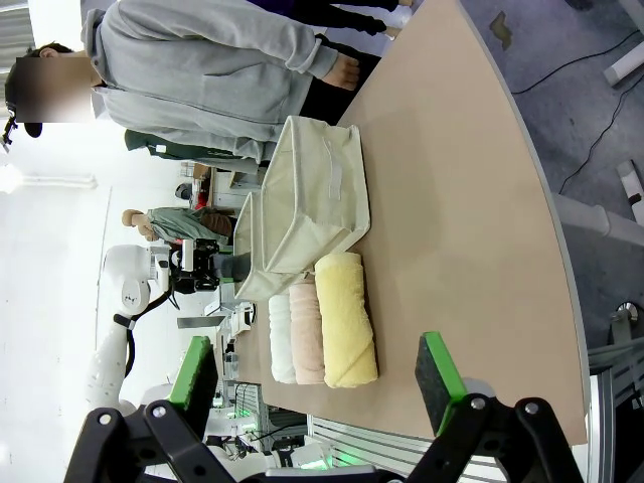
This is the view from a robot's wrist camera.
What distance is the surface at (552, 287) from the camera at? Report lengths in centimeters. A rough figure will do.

About 28 cm.

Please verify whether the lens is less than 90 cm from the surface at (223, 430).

No.

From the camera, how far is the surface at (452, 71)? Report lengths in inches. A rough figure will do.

About 16 in.

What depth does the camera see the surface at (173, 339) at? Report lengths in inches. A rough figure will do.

About 178 in.

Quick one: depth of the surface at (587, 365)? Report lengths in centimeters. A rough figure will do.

About 24 cm.

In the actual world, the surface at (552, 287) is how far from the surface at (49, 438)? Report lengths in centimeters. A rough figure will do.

About 538 cm.

